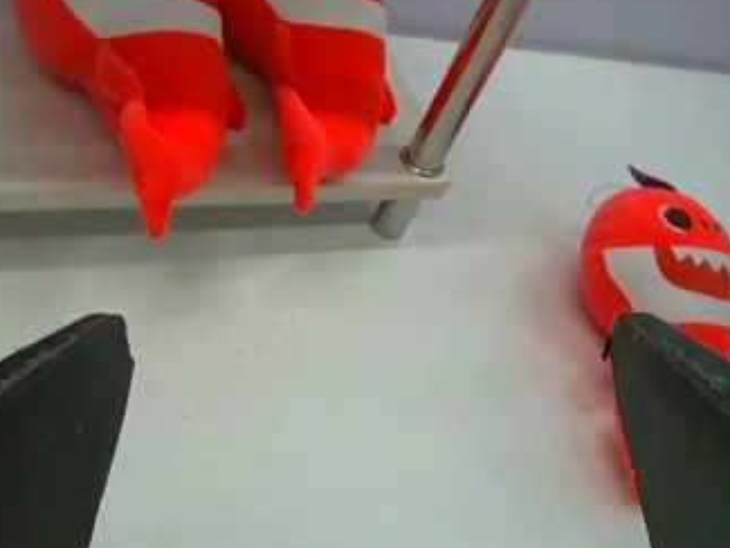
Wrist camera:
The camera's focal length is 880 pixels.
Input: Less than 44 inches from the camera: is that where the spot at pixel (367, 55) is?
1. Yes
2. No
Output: 1
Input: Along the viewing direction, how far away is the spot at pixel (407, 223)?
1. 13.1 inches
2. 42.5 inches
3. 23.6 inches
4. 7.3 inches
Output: 3
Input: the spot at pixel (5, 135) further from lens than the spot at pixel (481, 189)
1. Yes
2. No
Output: 2
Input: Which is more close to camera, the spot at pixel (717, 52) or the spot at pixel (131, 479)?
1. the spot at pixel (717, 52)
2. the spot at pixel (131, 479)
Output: 2
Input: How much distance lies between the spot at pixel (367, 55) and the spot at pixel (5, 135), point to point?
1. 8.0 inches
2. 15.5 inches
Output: 1
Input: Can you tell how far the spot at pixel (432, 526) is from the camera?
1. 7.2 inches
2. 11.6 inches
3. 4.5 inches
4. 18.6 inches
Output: 4
